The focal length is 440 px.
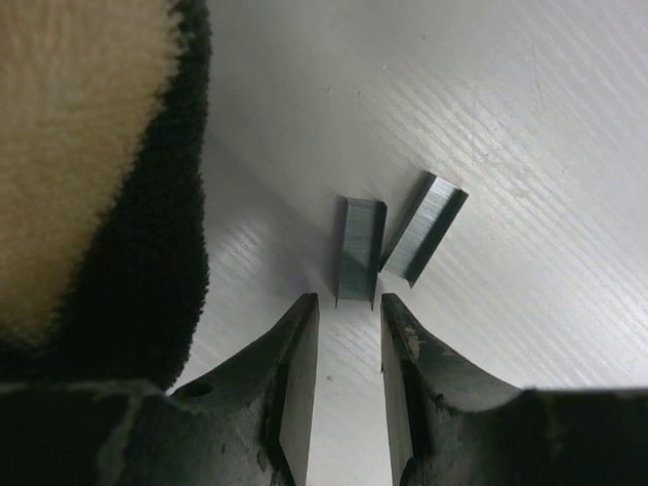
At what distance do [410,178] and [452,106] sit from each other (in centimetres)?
2.6

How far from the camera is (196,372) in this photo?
16.3 centimetres

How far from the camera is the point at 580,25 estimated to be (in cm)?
12.6

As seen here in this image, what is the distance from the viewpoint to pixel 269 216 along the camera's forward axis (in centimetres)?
14.5

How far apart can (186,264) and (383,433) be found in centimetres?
13.5

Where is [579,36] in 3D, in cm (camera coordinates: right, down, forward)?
(7.7, -6.2, 12.7)

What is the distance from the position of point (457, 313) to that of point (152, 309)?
118 millimetres

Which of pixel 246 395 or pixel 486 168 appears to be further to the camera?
pixel 486 168

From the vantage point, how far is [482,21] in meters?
0.126

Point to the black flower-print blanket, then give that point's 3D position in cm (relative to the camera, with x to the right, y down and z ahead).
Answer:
(36, 151), at (-2.6, -0.8, 4.1)

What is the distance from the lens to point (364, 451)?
17.5 centimetres

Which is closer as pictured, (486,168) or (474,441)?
(474,441)

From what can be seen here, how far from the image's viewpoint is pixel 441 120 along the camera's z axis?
0.135m

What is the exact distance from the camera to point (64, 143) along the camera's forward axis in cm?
4.3

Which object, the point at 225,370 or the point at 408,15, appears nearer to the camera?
the point at 225,370

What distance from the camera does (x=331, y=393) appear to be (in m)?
0.166

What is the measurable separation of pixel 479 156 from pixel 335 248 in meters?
0.055

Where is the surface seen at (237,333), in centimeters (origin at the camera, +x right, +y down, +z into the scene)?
(-3.0, 3.2, 15.8)
